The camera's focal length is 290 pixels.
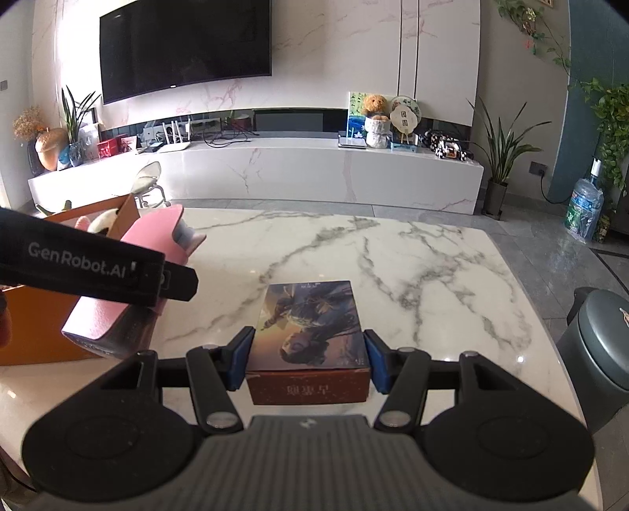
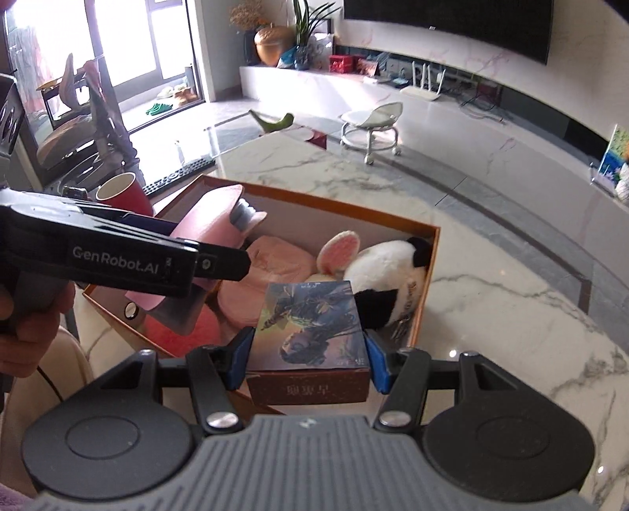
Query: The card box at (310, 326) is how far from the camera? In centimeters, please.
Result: About 13.1 centimetres.
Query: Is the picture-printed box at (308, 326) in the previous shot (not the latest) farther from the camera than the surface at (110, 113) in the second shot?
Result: No.
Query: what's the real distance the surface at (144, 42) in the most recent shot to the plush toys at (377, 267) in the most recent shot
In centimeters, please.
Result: About 393.8 centimetres.
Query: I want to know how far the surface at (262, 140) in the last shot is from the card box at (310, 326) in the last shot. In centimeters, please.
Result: About 64.9 centimetres.
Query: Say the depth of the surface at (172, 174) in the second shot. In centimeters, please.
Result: About 56.1 centimetres.
